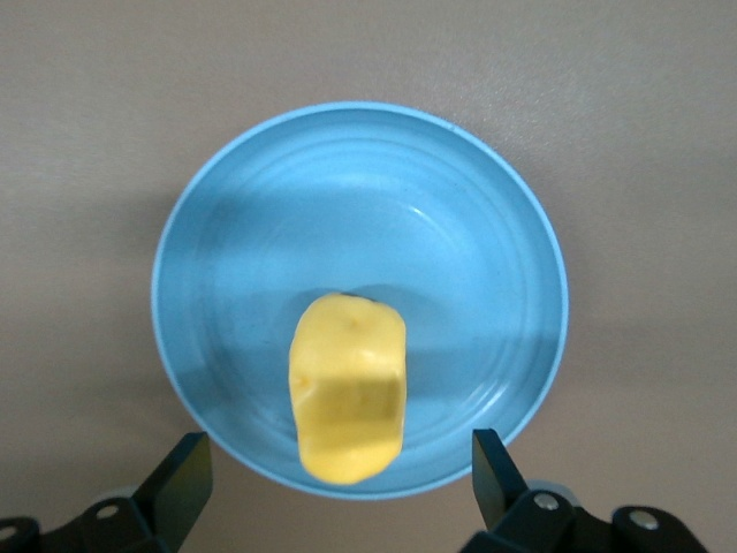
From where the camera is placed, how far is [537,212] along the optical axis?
0.197 m

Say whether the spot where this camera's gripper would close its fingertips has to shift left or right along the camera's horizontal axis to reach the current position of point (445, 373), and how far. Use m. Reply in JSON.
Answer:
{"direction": "right", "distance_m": 0.050}

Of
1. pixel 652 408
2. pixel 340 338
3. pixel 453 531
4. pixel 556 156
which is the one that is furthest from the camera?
pixel 453 531

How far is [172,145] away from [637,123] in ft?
0.735

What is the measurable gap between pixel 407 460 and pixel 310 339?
9.7 cm

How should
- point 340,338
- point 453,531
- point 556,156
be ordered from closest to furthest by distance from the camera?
1. point 340,338
2. point 556,156
3. point 453,531

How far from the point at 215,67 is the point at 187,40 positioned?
1.7cm

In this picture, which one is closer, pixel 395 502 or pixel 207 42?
pixel 207 42

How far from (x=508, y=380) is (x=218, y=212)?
16.5 centimetres

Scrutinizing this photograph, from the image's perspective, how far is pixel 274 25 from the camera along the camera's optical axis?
20.4cm

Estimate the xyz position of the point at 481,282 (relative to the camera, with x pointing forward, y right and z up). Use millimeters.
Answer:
(221, 55, -2)

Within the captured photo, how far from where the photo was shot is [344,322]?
0.195m

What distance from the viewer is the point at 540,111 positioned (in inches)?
8.19

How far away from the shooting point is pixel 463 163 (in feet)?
0.663

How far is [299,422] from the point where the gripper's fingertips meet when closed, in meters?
0.038

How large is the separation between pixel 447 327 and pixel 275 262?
9.3 centimetres

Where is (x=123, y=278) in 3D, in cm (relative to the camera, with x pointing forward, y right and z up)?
(23.6, -13.2, 0.0)

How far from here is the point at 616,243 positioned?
22.1cm

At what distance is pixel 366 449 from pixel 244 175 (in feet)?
0.448

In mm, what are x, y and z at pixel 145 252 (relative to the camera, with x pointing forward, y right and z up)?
(233, -118, 13)

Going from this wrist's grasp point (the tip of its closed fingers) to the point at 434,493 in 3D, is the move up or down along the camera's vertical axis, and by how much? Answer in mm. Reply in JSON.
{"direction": "down", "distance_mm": 66}

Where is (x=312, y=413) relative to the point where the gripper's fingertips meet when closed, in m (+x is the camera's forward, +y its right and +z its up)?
(0.029, -0.014, 0.002)

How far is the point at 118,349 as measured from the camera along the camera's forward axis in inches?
9.70

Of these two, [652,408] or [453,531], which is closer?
[652,408]

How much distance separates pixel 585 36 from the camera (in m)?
0.200

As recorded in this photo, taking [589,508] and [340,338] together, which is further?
[589,508]

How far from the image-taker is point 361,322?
0.196 meters
